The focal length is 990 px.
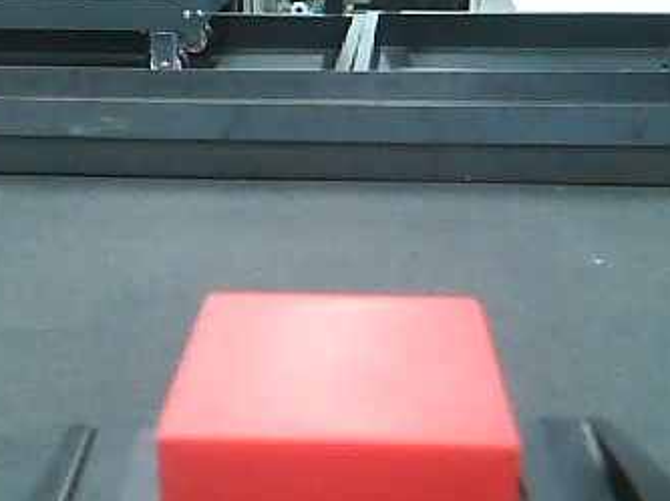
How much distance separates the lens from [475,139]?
3.047 feet

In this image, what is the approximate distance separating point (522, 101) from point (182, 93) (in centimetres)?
40.2

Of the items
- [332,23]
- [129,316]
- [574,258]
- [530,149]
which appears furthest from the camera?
[332,23]

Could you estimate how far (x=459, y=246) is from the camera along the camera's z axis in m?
0.818

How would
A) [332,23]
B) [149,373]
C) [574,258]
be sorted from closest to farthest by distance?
1. [149,373]
2. [574,258]
3. [332,23]

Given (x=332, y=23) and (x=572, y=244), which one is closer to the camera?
(x=572, y=244)

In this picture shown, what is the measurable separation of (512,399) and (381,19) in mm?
1302

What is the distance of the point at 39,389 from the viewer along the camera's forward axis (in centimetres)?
62.7

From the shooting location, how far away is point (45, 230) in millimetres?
857

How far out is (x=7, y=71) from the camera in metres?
1.230

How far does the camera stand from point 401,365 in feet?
0.321

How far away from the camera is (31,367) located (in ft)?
2.131

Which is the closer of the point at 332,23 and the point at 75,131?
the point at 75,131

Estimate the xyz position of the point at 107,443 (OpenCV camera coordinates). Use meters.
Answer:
(-0.023, 0.020, 0.102)

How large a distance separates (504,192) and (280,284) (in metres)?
0.273

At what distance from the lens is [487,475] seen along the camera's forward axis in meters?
0.088

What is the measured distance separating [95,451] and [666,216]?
82.8cm

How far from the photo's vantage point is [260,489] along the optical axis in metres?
0.088

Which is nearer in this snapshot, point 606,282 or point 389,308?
point 389,308

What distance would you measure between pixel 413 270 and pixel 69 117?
389 millimetres

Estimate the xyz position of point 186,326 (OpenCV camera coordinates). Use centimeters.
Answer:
(-10.5, 5.4, 70.2)

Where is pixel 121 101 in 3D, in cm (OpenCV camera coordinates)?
(-20.3, -14.2, 94.3)

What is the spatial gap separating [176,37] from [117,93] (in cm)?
50.4
